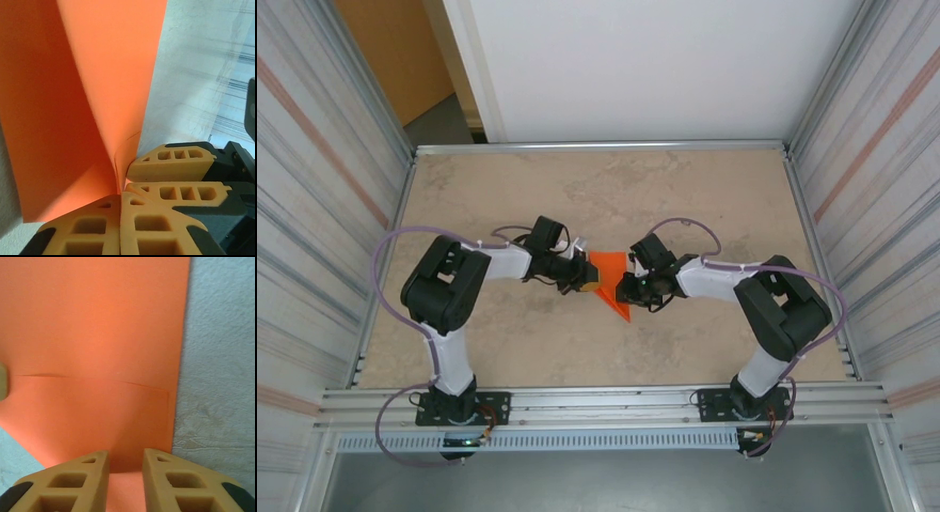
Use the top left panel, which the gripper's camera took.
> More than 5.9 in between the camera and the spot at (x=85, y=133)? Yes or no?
No
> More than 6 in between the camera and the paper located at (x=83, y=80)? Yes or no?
No
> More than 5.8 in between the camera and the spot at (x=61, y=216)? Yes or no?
No
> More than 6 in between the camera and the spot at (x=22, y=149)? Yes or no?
No
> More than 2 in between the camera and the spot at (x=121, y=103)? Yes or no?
Yes
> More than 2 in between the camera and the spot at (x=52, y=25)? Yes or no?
Yes
